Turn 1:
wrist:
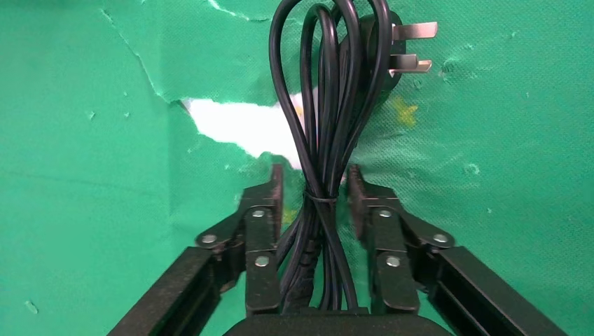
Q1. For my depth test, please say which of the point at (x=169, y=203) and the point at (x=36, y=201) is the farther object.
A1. The point at (x=36, y=201).

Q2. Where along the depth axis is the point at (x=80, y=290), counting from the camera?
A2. 25.5 cm.

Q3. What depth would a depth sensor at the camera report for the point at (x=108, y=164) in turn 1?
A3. 22.5 cm.

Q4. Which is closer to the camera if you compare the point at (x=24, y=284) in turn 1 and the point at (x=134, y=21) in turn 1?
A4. The point at (x=134, y=21) in turn 1.

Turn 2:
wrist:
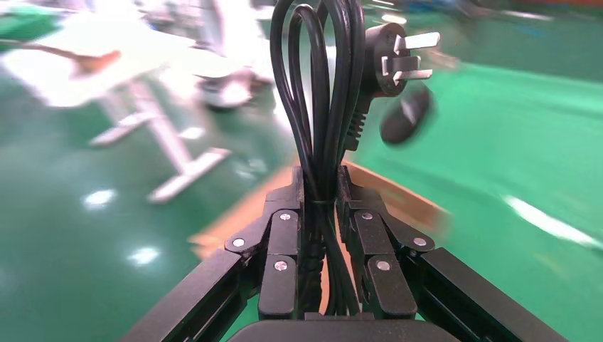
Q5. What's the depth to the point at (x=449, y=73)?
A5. 70.0 cm.

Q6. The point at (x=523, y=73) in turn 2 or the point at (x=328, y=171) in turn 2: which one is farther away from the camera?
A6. The point at (x=523, y=73) in turn 2.

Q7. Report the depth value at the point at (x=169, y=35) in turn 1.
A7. 19.3 cm.

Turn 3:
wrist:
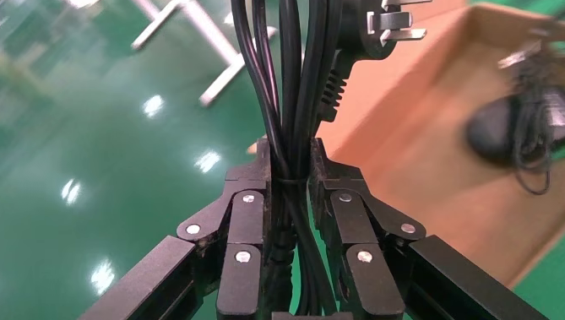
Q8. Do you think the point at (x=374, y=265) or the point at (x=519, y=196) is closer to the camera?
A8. The point at (x=374, y=265).

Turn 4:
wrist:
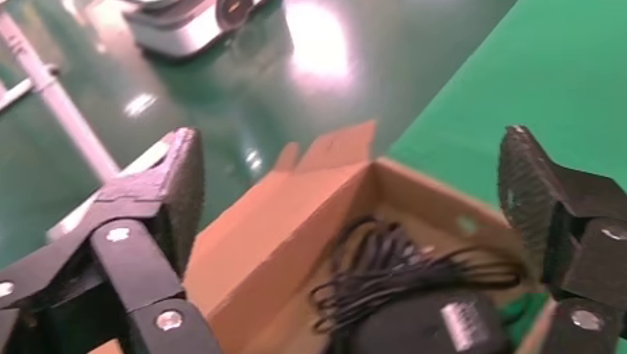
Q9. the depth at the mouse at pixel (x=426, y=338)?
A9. 40.4 cm.

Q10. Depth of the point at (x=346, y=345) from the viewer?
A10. 43.0 cm.

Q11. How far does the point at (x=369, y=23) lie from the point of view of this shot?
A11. 219.5 cm.

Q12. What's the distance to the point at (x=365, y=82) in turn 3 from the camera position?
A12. 40.6 cm.

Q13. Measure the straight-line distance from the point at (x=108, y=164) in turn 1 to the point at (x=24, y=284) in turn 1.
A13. 15.8 cm.

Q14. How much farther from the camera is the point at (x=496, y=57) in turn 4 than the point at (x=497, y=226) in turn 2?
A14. 16.2 cm.

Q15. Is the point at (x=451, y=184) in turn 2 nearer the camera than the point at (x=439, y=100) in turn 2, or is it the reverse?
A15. The point at (x=451, y=184) in turn 2.

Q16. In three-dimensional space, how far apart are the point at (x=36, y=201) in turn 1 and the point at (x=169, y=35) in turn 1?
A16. 18.5 cm.

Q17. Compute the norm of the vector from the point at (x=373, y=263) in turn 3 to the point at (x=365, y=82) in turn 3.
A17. 33.8 cm.

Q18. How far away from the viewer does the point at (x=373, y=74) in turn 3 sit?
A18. 40.5 cm.

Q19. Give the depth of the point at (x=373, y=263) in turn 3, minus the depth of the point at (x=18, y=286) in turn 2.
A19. -45.4 cm.

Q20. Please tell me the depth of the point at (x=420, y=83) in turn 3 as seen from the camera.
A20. 39.5 cm.

